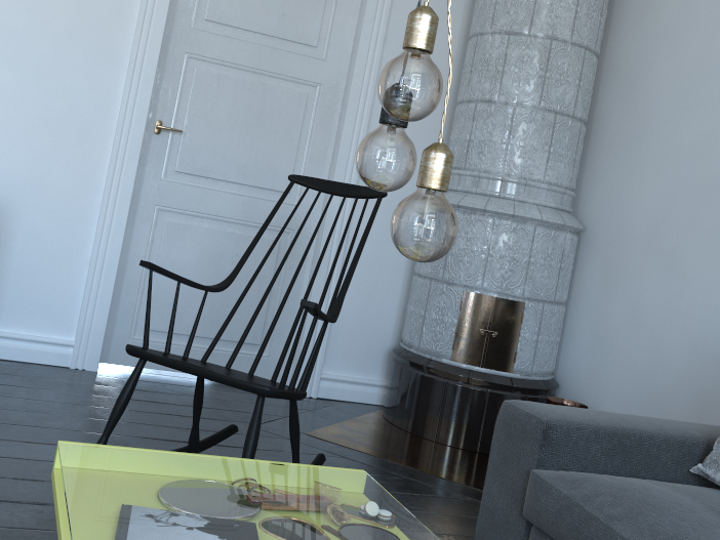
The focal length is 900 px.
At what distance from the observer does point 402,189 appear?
4465 mm

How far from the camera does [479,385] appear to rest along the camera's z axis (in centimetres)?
395

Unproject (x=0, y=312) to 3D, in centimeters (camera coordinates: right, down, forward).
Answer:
(-155, 18, 385)

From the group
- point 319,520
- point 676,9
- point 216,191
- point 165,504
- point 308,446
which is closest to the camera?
point 308,446

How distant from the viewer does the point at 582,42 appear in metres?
4.00

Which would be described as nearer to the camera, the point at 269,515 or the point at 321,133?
the point at 321,133

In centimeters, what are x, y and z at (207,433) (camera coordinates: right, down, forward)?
(-57, 60, 339)

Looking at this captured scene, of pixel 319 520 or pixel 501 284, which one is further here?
pixel 319 520

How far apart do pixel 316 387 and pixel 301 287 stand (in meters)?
0.48

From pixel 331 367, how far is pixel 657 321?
5.03 ft

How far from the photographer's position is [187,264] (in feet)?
13.7

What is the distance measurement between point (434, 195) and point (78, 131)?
3211 mm

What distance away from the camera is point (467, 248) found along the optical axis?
3988mm

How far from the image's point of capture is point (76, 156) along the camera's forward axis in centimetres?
388

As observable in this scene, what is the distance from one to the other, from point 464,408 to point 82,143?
2015 mm

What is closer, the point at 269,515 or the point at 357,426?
the point at 357,426

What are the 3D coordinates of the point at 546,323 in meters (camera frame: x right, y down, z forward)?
(0.81, 0.23, 4.05)

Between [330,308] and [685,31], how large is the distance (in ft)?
6.62

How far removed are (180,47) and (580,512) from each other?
2.79 metres

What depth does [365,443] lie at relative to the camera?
373cm

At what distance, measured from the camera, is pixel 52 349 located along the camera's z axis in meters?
3.94

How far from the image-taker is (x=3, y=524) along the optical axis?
2213 millimetres

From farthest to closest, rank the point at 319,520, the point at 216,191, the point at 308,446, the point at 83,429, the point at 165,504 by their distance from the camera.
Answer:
1. the point at 319,520
2. the point at 165,504
3. the point at 216,191
4. the point at 308,446
5. the point at 83,429
